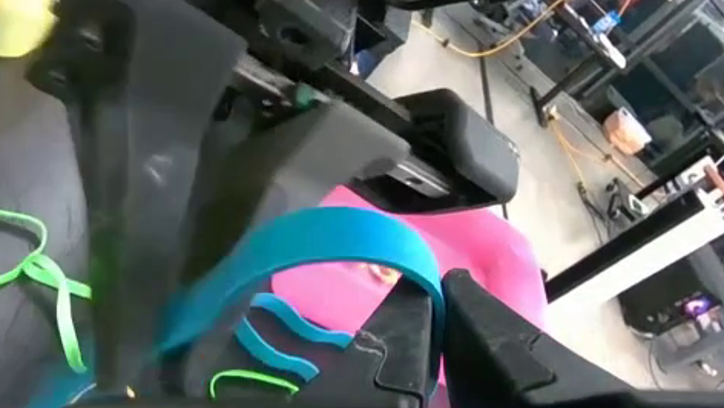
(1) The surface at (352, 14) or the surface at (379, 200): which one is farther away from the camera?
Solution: the surface at (379, 200)
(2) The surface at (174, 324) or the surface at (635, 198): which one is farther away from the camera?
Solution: the surface at (635, 198)
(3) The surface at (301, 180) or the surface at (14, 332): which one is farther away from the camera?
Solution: the surface at (14, 332)
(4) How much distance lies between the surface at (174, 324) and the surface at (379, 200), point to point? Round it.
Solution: about 4 inches
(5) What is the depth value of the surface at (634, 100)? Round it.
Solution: about 158 inches
